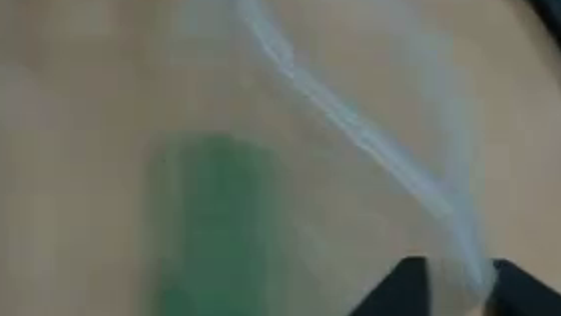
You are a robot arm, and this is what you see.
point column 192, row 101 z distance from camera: 39.8cm
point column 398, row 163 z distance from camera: 38.0cm
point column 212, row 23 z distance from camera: 43.9cm
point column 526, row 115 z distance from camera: 41.0cm
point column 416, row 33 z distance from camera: 45.1cm
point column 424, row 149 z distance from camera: 38.7cm
